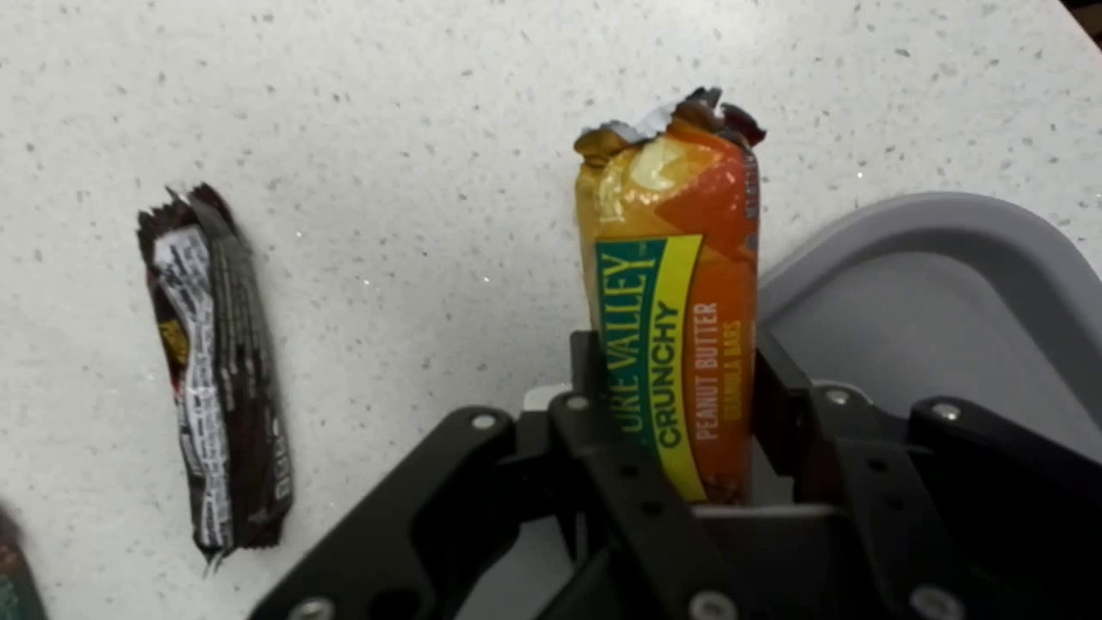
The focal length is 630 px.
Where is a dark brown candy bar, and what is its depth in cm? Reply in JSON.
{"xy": [201, 278], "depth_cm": 19.6}
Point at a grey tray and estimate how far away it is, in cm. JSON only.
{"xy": [935, 300], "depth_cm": 21.0}
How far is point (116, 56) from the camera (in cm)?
20.4
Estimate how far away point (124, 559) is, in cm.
25.6
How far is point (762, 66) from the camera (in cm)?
19.6
